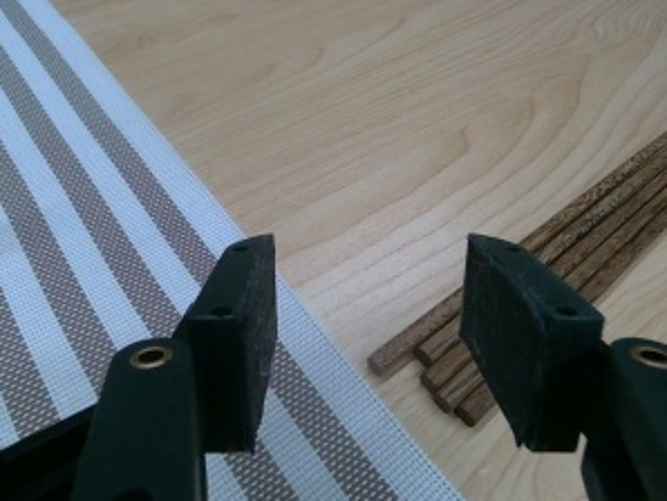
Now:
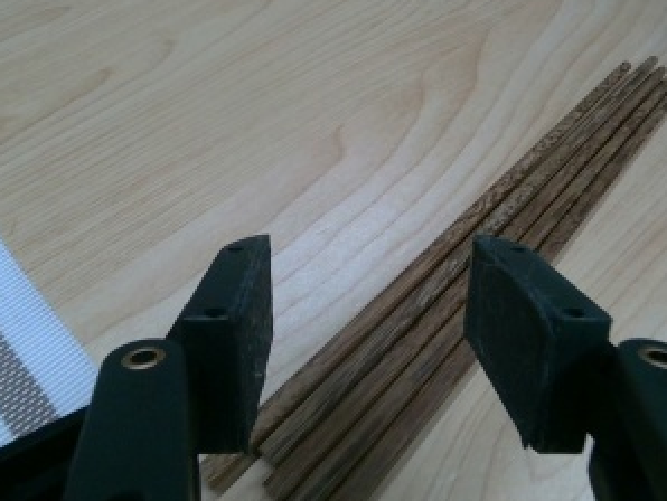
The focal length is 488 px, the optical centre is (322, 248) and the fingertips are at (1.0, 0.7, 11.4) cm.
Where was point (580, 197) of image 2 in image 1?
out of view
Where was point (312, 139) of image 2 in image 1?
[444, 133]
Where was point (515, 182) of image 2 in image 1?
[617, 182]
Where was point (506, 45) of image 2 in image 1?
[605, 76]
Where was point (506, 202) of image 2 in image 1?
[610, 196]
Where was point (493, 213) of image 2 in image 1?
[599, 203]
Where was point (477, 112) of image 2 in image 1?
[581, 127]
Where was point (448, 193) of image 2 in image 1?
[558, 186]
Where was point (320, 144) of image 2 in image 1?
[450, 137]
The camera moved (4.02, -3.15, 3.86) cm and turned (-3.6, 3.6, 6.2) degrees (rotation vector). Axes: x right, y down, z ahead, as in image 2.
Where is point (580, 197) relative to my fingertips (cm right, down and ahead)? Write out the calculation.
In image 1: out of view, so can't triangulate
Depth by eye: about 17.7 cm
Right of the camera = (x - centre x) * depth / focal length = (580 - 322) * 17.7 / 488 = 9.4 cm
Down from the camera = (y - centre y) * depth / focal length = (197 - 248) * 17.7 / 488 = -1.8 cm
From the fingertips = (right, down, depth) - fingertips = (9.4, -1.8, 17.7) - (1.0, 0.7, 11.4) = (8.4, -2.5, 6.3) cm
Between the fingers? no
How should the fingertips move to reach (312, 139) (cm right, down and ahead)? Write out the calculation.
In image 1: (444, 133)
Lens distortion: small
Corrected for the turn = (444, 133) rotated by (3.6, -3.6, -6.2) degrees = (399, 91)
Disparity in x = 399 - 312 = 87 px
Pixels from centre = 399 - 322 = 77 px
Depth = (focal length * move right - pixels from centre * move ahead) / disparity = (488 * 4.02 - 77 * 3.86) / 87 = (1961.76 - 297.22) / 87 = 1664.54 / 87 = 19.1 cm
Right of the camera = (x - centre x) * depth / focal length = (312 - 322) * 19.1 / 488 = -0.4 cm
Down from the camera = (y - centre y) * depth / focal length = (139 - 248) * 19.1 / 488 = -4.3 cm
From the fingertips = (right, down, depth) - fingertips = (-0.4, -4.3, 19.1) - (1.0, 0.7, 11.4) = (-1.4, -5.0, 7.7) cm
Between the fingers? no
